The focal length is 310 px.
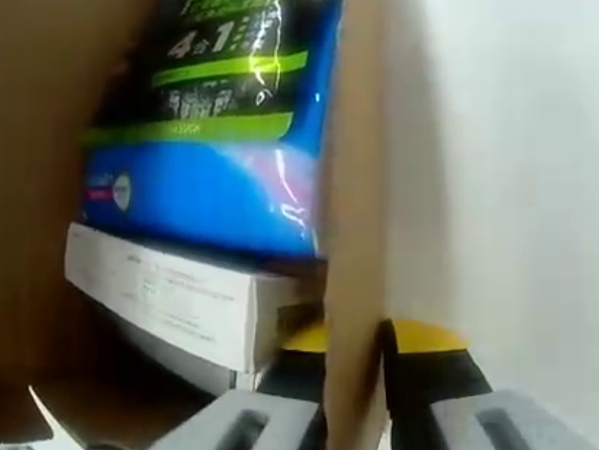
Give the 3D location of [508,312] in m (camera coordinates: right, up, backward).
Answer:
(0.082, -0.039, -0.100)

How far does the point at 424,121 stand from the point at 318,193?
73 millimetres

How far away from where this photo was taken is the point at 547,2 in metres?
0.10

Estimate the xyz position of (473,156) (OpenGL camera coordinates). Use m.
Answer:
(0.074, 0.029, -0.114)

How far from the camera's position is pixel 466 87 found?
0.12 m

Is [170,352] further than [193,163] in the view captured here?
Yes

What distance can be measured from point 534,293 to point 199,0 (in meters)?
0.21

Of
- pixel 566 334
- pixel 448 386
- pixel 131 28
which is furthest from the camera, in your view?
pixel 131 28

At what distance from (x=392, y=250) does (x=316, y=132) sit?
0.204ft

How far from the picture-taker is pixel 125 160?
11.6 cm

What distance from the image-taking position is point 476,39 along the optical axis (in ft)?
0.39

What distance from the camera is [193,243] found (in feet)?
0.34

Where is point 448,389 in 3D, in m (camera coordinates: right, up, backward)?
(0.035, -0.044, -0.063)

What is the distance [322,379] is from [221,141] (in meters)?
0.08

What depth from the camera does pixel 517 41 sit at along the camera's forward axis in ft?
0.36

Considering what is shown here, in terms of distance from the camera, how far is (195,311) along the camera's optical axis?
0.279 ft

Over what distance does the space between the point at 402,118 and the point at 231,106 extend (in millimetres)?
79

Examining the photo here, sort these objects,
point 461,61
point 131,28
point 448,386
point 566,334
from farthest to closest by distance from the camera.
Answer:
point 131,28 > point 461,61 > point 566,334 > point 448,386

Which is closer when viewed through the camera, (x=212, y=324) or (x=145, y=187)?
(x=212, y=324)

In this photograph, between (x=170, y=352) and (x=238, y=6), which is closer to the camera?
(x=238, y=6)

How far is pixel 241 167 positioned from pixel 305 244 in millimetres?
31

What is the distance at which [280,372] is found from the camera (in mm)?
78

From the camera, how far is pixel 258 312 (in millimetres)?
81
